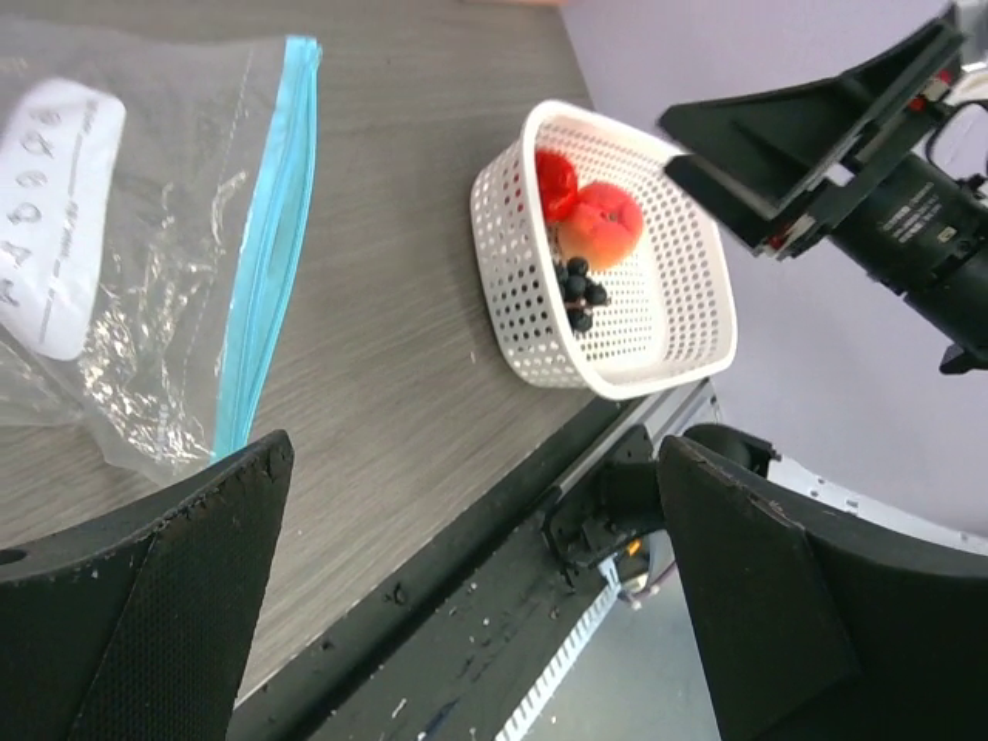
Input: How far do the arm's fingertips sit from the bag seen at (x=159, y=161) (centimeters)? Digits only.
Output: 19
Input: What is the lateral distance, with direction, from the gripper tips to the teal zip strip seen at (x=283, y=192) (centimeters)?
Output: left 9
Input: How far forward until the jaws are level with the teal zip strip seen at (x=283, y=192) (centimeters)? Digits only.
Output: 14
